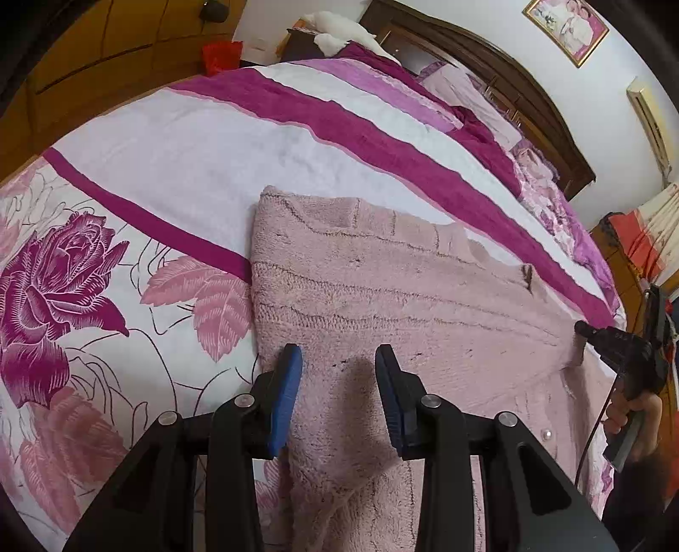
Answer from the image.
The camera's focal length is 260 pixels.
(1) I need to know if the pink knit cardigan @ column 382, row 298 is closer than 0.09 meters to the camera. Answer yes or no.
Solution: No.
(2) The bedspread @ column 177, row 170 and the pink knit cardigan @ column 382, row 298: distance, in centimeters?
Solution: approx 17.8 centimeters
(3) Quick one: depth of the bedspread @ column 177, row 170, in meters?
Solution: I'd estimate 0.159 meters.
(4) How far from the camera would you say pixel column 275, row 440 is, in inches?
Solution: Pixel column 275, row 440 sits about 2.6 inches away.
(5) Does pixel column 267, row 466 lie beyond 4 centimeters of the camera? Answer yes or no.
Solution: Yes.
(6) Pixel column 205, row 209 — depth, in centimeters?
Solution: Roughly 15.0 centimeters.
